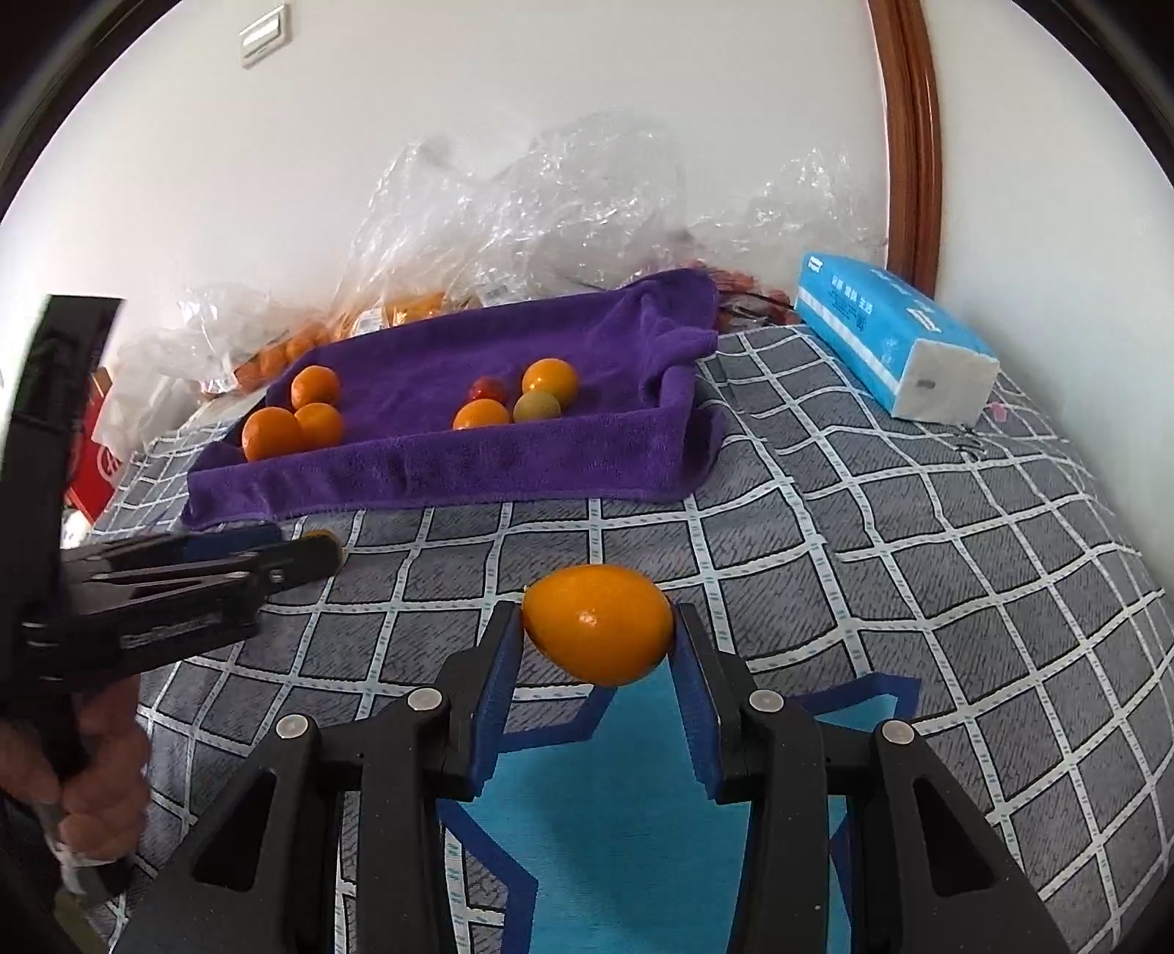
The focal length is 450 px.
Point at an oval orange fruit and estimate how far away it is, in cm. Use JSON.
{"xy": [599, 632], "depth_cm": 9.7}
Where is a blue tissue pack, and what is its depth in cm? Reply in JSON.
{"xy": [888, 338], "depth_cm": 20.9}
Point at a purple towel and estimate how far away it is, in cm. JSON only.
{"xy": [456, 470], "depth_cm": 20.6}
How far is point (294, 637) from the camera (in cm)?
16.1
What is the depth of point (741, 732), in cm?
6.8
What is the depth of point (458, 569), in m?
0.182
